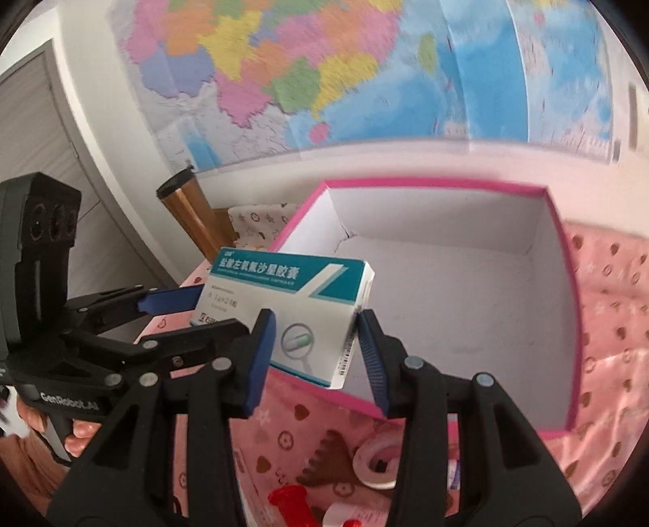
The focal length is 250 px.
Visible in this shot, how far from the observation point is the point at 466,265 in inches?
10.79

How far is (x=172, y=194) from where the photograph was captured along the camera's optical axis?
0.376 m

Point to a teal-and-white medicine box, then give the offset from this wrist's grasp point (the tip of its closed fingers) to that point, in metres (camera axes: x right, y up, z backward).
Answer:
(300, 312), offset (-0.008, 0.007, 0.005)

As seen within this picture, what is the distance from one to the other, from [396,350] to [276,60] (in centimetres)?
35.8

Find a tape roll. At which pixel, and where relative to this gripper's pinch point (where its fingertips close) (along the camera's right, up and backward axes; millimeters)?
[377,462], offset (52, -139, -21)

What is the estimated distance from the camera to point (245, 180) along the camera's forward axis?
1.554 ft

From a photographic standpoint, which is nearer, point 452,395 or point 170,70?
point 452,395

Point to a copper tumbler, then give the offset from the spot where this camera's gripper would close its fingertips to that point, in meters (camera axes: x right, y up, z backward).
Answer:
(187, 219), offset (-0.237, 0.101, -0.288)

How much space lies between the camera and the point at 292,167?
0.391 metres

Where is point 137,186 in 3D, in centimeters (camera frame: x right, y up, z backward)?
(-76.6, 29.2, -85.1)

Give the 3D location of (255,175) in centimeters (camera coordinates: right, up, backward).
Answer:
(-11.2, 15.0, -44.9)

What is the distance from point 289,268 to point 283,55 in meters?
0.294

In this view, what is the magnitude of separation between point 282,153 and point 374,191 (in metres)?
0.171

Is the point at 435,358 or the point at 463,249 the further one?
the point at 463,249

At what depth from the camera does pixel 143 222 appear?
114.2 cm

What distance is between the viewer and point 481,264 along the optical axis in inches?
10.43

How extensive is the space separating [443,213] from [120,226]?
4.702 ft

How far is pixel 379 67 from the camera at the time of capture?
216 millimetres

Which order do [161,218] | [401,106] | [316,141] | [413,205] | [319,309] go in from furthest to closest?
[161,218]
[316,141]
[413,205]
[401,106]
[319,309]

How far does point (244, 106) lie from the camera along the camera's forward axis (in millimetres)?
342
